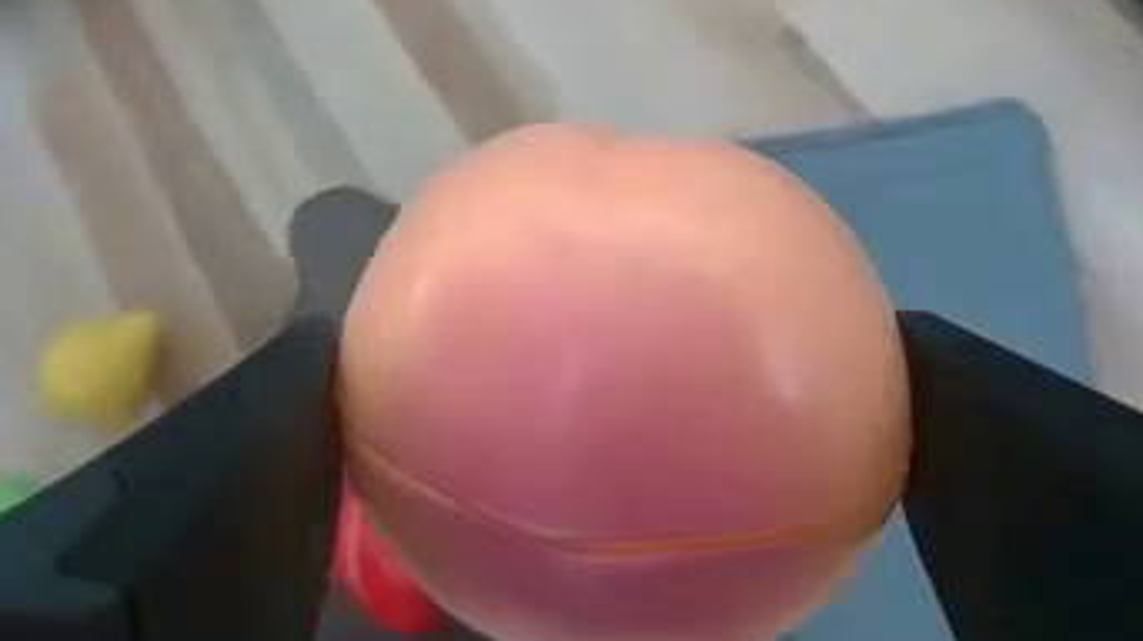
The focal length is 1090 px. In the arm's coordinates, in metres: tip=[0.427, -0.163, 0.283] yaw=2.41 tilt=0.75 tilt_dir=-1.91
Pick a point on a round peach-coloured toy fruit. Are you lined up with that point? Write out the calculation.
Round peach-coloured toy fruit: pixel (623, 439)
Where the gripper would land if it went straight down: (616, 351)
Error right in the picture ≈ 0.006 m
Error up in the picture ≈ -0.011 m
Picture right, in the arm's axes = (cos(yaw), sin(yaw)) = (cos(2.41), sin(2.41)) = (-0.744, 0.668)
Picture up, in the arm's axes = (-sin(yaw), cos(yaw)) = (-0.668, -0.744)
Move = error right × picture right + error up × picture up = 0.006 × (-0.744, 0.668) + (-0.011) × (-0.668, -0.744) = (0.003, 0.012) m
Goal = tip + move = (0.427, -0.163) + (0.003, 0.012) = (0.430, -0.151) m
Length of the move = √(0.003² + 0.012²) = 0.012 m
Lined up (within 0.02 m)? 0.012 < 0.02, so yes
